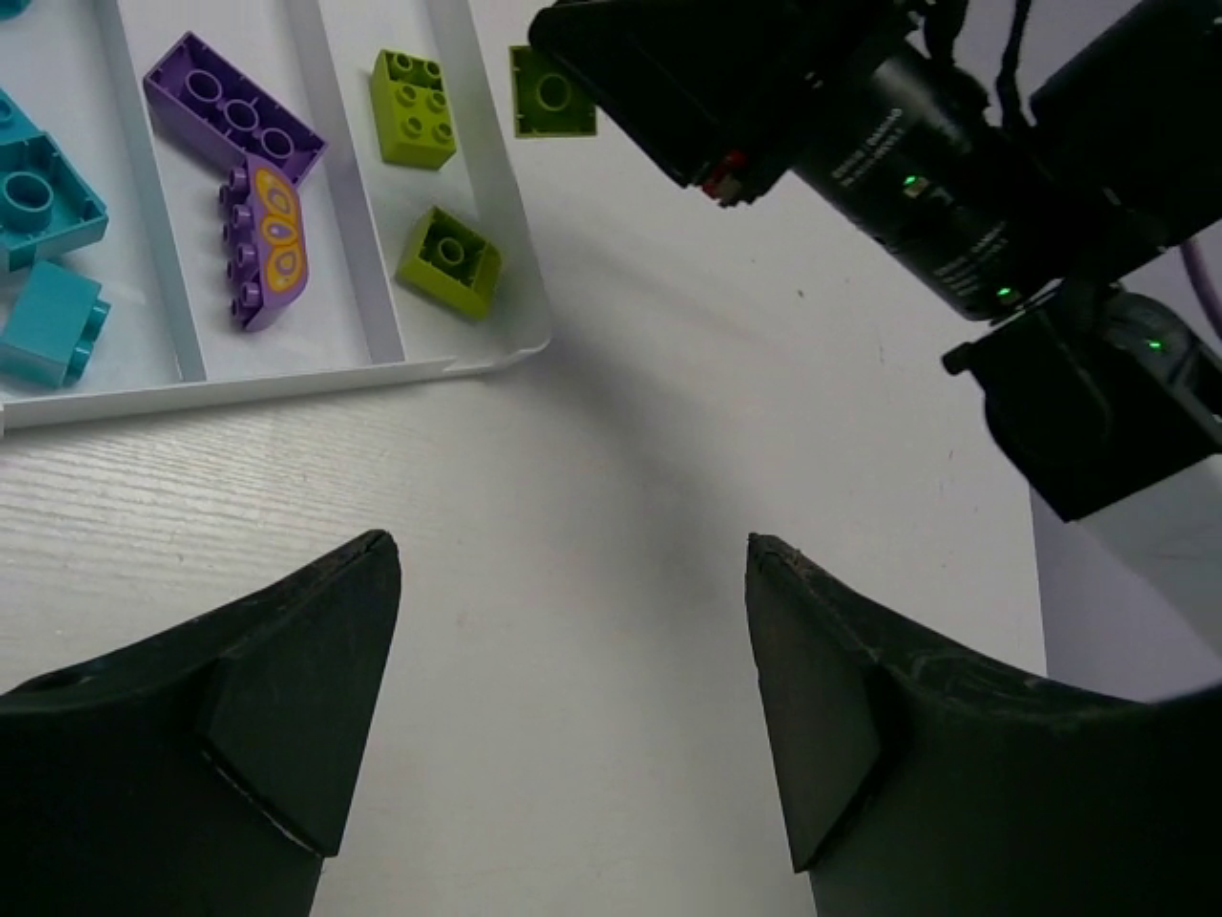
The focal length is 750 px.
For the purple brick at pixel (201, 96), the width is thirty-seven millimetres.
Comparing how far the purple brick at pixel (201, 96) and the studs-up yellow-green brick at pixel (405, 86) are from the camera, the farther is the studs-up yellow-green brick.
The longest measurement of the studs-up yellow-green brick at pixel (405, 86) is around fifty-three millimetres.
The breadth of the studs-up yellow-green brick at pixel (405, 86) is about thirty-seven millimetres.
